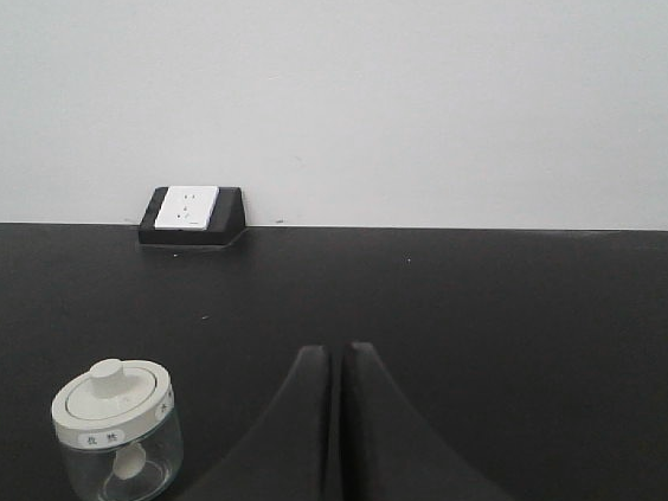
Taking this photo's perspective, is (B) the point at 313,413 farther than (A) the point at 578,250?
No

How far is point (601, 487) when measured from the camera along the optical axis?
42.2 centimetres

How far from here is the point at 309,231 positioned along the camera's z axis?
36.87 inches

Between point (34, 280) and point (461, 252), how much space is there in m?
0.591

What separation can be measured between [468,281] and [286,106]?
0.383m

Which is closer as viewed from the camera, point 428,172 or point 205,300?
point 205,300

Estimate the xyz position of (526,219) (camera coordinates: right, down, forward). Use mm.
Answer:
(293, -47, 891)

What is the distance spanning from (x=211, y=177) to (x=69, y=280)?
0.899ft

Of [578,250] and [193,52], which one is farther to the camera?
[193,52]

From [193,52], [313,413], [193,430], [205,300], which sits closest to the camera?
[313,413]

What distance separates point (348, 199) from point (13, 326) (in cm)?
49.4

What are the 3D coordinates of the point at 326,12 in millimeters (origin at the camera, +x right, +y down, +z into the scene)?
(-10, -333, 815)

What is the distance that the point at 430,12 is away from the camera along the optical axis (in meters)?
0.790

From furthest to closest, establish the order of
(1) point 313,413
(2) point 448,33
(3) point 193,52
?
(3) point 193,52 > (2) point 448,33 > (1) point 313,413

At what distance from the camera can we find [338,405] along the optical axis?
121 mm

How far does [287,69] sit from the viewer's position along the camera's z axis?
2.822 ft

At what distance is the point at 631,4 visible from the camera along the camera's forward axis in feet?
2.439

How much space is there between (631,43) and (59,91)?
33.21 inches

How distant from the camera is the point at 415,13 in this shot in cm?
79.5

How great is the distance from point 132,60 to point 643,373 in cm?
80.0

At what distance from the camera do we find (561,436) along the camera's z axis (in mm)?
471

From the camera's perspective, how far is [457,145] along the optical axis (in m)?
0.862

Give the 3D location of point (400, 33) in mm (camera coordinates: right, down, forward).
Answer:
(93, -301, 809)
